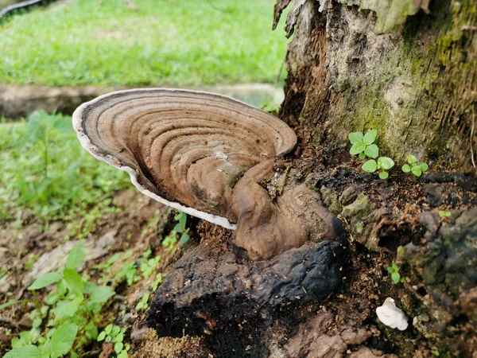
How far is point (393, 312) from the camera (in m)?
0.242
